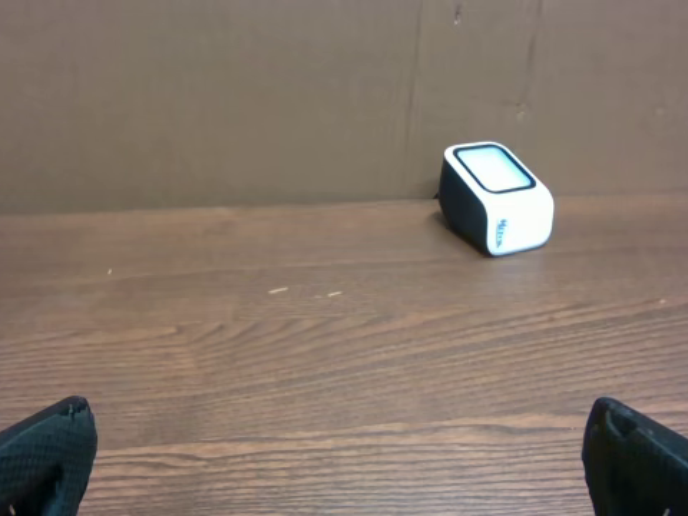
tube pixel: can't see any tube
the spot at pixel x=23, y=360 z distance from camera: 35.5 centimeters
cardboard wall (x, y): x=159, y=99
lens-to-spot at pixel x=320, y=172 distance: 62.4 centimeters
